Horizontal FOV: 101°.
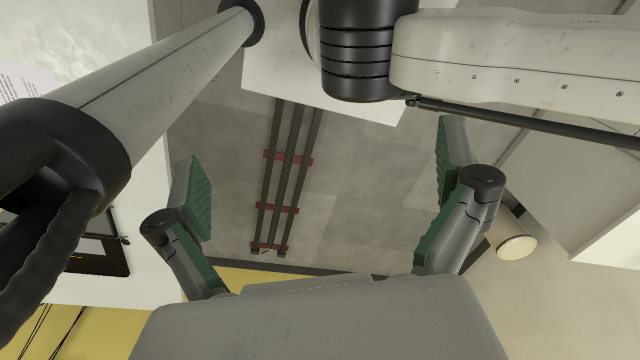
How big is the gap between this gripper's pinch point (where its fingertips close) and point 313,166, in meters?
1.570

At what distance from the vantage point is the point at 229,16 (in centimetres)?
38.4

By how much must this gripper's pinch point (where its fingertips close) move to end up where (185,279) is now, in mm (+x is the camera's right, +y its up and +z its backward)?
(-46, -52, 63)

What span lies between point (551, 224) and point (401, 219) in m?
0.911

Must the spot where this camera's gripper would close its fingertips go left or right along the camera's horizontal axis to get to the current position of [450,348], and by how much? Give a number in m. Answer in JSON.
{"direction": "right", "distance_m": 0.026}

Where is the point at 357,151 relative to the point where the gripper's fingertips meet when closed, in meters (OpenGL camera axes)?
(0.240, 0.164, -1.513)

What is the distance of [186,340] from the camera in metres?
0.056

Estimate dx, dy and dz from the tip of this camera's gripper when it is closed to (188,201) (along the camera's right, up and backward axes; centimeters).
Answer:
(-5.8, -2.6, 3.7)

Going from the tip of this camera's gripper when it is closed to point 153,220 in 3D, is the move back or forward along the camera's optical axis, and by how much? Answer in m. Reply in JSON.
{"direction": "back", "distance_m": 0.046}

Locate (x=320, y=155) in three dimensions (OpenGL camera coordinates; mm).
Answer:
(3, 156, -1676)

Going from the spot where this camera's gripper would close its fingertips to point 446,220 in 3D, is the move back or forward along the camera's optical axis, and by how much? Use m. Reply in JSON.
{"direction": "back", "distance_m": 0.070}

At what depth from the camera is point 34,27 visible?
557 millimetres

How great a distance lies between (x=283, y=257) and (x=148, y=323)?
2.246m

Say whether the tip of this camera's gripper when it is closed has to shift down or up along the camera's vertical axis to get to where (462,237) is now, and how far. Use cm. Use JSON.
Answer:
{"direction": "down", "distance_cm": 3.5}

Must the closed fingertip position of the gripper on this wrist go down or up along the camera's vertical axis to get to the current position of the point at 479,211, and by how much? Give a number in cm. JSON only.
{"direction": "down", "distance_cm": 2.8}

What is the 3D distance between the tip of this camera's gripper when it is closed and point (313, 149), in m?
1.499

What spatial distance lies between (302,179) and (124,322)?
1.507 m

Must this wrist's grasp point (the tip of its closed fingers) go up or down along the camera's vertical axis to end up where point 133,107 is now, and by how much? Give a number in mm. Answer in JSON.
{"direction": "up", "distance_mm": 25}

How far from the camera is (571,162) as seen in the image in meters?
1.311

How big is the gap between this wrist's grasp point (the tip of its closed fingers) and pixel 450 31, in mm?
218
